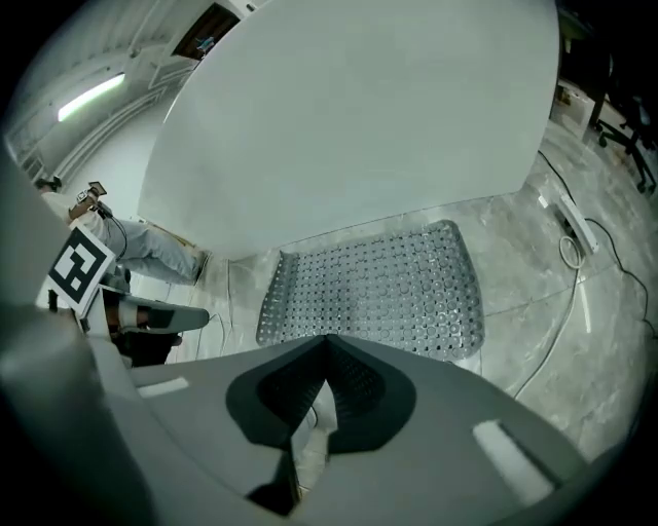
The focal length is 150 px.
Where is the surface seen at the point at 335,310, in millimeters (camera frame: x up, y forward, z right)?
(-148, 441, 27)

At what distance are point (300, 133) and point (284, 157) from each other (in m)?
0.074

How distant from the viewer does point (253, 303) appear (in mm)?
652

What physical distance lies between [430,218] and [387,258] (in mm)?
185

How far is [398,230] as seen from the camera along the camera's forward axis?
43.8 centimetres

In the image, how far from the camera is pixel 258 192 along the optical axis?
424mm

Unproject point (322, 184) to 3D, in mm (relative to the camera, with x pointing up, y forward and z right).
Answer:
(205, 394, -11)

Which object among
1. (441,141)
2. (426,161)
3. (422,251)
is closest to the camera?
(441,141)

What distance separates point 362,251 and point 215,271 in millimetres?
1044

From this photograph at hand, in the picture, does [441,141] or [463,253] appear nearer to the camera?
[441,141]

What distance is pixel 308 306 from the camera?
489mm

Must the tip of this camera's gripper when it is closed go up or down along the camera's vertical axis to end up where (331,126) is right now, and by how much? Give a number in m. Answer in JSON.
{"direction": "up", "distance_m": 0.325}

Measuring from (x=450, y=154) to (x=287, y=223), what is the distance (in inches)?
20.93

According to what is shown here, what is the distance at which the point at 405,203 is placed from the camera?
0.422 meters

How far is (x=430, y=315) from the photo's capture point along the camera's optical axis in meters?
0.318

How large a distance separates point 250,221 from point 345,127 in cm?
45.2

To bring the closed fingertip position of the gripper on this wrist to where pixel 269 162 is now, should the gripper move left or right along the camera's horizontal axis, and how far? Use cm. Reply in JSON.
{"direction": "left", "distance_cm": 13.3}

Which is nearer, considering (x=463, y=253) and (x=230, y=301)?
(x=463, y=253)

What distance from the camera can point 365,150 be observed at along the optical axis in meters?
0.301

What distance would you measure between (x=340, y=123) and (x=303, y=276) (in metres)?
0.455

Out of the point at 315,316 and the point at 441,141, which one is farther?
the point at 315,316

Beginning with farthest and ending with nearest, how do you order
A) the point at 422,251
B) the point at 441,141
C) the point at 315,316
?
the point at 315,316 → the point at 422,251 → the point at 441,141

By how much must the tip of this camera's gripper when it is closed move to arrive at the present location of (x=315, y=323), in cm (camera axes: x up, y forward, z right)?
(-14.1, 35.1, -2.8)

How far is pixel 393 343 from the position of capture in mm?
336

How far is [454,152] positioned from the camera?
25.8 cm

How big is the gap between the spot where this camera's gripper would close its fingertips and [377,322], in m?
0.320

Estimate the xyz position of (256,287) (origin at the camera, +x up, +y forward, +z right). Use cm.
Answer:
(-12.4, 67.4, -32.2)
